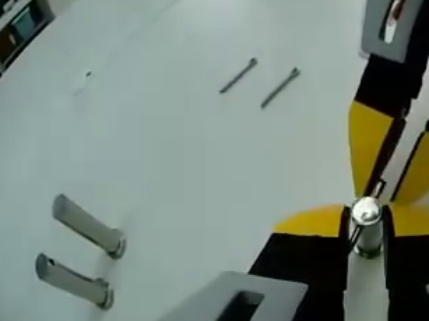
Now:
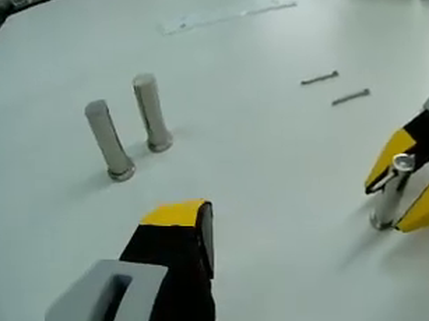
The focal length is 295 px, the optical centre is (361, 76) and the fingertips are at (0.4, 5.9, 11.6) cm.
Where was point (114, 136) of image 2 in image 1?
[71, 274]
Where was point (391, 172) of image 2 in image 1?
[357, 226]
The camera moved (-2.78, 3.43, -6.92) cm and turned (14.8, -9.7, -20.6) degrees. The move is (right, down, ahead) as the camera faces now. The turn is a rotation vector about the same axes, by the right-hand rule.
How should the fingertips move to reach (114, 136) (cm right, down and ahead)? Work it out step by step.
Match in image 1: (71, 274)
Lens distortion: too large to triangulate
Depth by eye: about 15.8 cm
Right of the camera: about -18.3 cm
Down from the camera: about 4.5 cm
From the fingertips = (right, down, depth) - fingertips = (-18.3, 4.5, 15.8) - (0.4, 5.9, 11.6) = (-18.7, -1.4, 4.2) cm
Is that point where the fingertips would close? no
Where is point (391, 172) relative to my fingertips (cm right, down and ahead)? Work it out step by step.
Match in image 1: (357, 226)
Lens distortion: noticeable, but triangulation still works here
With the camera's turn undone = (357, 226) rotated by (-14.8, 9.7, 20.6) degrees = (332, 332)
Parallax in y = 332 - 172 = 160 px
Pixels from centre = 332 - 76 = 256 px
Depth = (focal length * move down - pixels from centre * move ahead) / parallax = (295 * 3.43 - 256 * (-6.92)) / 160 = (1011.85 - (-1771.52)) / 160 = 2783.37 / 160 = 17.4 cm
Right of the camera: about 1.9 cm
Down from the camera: about 5.9 cm
From the fingertips = (right, down, depth) - fingertips = (1.9, 5.9, 17.4) - (0.4, 5.9, 11.6) = (1.5, 0.0, 5.8) cm
Is that point where the fingertips would close? no
